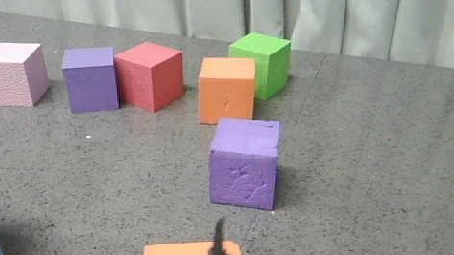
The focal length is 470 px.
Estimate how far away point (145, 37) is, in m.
0.809
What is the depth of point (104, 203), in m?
0.441
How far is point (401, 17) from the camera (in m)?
0.676
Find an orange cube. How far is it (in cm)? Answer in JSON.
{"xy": [226, 80], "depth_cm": 52.4}
